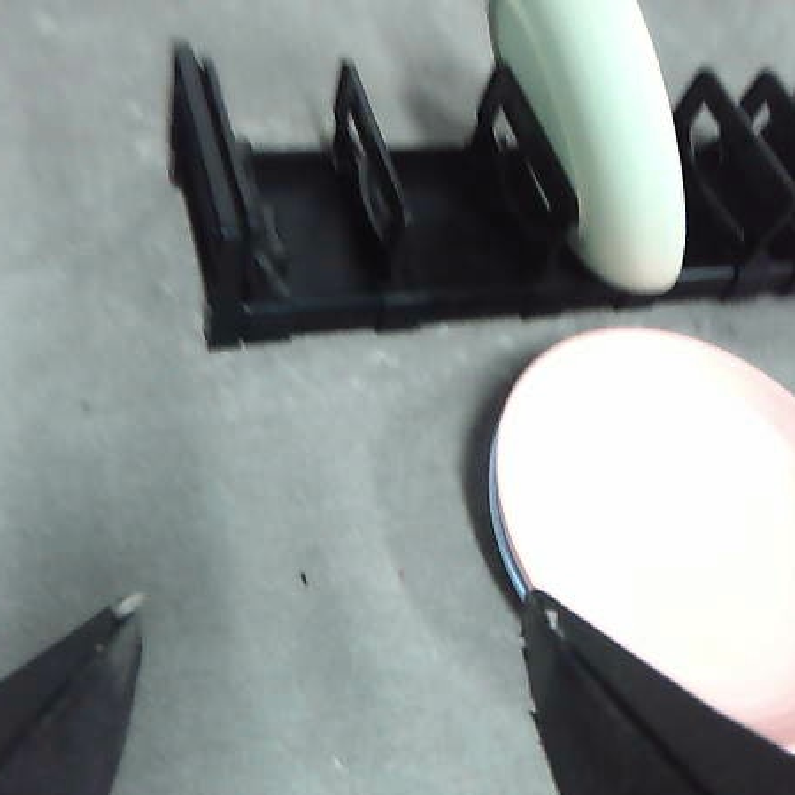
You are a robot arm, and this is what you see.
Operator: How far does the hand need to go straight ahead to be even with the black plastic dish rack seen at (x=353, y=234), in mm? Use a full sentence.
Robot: Ignoring sideways offset, the black plastic dish rack seen at (x=353, y=234) is ahead of the fingertips along the gripper's axis by 337 millimeters.
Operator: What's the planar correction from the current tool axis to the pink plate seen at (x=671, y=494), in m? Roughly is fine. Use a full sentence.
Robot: To center the pink plate seen at (x=671, y=494) on the tool axis, the gripper moves 0.17 meters right and 0.10 meters down.
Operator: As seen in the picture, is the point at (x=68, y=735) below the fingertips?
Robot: Yes.
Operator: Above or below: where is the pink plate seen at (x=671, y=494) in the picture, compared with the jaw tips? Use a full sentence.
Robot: In the picture, the pink plate seen at (x=671, y=494) is above the jaw tips.
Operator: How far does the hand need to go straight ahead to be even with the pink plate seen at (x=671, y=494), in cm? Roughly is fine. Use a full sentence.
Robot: Moving straight along its axis, the tool tip reaches the level of the pink plate seen at (x=671, y=494) after 26 centimeters.
